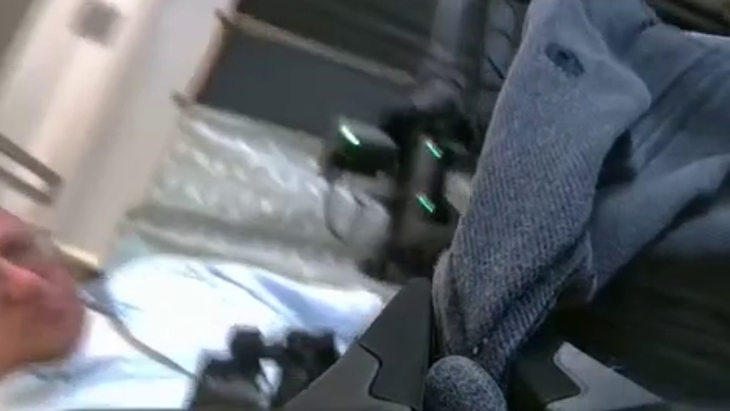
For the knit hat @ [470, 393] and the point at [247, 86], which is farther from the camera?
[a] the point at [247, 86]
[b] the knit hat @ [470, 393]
a
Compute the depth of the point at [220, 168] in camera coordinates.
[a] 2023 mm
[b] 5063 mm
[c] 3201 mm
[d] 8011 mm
a
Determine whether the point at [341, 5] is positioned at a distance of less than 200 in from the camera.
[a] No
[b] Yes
b
